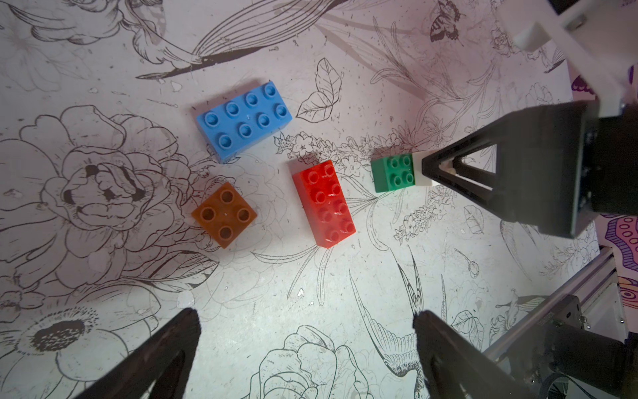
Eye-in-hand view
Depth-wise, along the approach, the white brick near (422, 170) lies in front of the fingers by 0.142 metres.
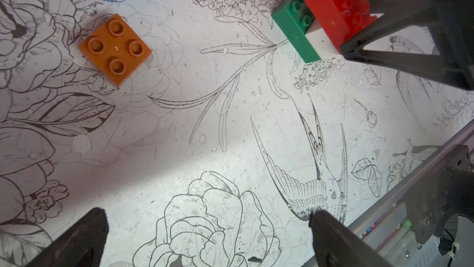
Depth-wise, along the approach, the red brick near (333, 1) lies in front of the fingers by 0.120 metres.
